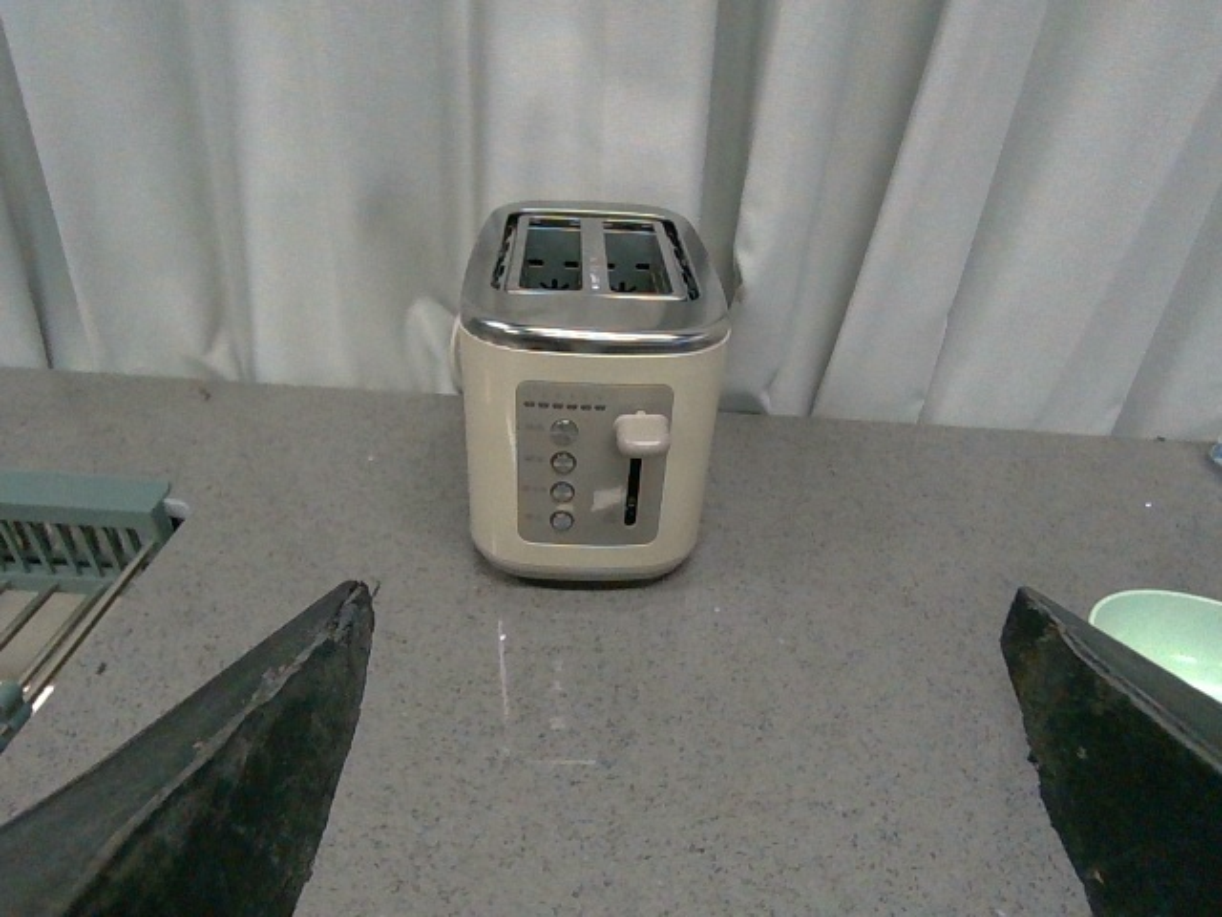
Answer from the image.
Q: To pick up the toaster, how wide is it across?
A: For the toaster, the width is 0.140 m.
